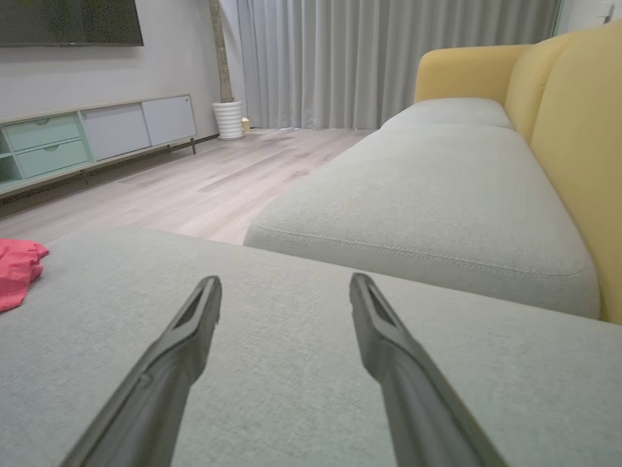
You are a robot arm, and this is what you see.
(1) What's the depth of the long low cabinet near <28, 149> in this frame? Measure in m. Answer in a sentence.
Solution: The picture puts the long low cabinet near <28, 149> at a depth of 1.68 m.
(2) In the actual world, the long low cabinet near <28, 149> is how far from point <19, 91>? Measure in m. Answer in a sentence.
Solution: The distance from the long low cabinet near <28, 149> to point <19, 91> is 0.45 m.
(3) Can you measure the yellow backrest near <611, 161> to the dark wall screen near <46, 23>? Measure in m. Answer in a sentence.
Solution: The yellow backrest near <611, 161> and the dark wall screen near <46, 23> sit about 2.74 m from each other.
(4) How much larger is the depth of the white ribbed pot near <228, 119> than that of the broad grey fabric cushion near <280, 390>? Measure in m. Answer in a sentence.
Solution: The depth of the white ribbed pot near <228, 119> exceeds that of the broad grey fabric cushion near <280, 390> by 3.18 m.
(5) Tell me how far into the scene the dark wall screen near <46, 23> sits, measured from the camera. Measure in m. Answer in a sentence.
Solution: The estimated depth of the dark wall screen near <46, 23> from the camera is 1.85 m.
(6) Identify the one closer to the camera: the yellow backrest near <611, 161> or point <8, 134>. Answer in a sentence.
Solution: Measured from the camera, the closer of the yellow backrest near <611, 161> and point <8, 134> is the yellow backrest near <611, 161>.
(7) Find how much deeper point <19, 91> is than point <444, 353> in this image. Measure in m. Answer in a sentence.
Solution: The depth offset of point <19, 91> relative to point <444, 353> is 1.57 m.
(8) distance from camera to point <327, 209>? Measure in m. Answer in a sentence.
Solution: Point <327, 209> is at a depth of 0.58 m.
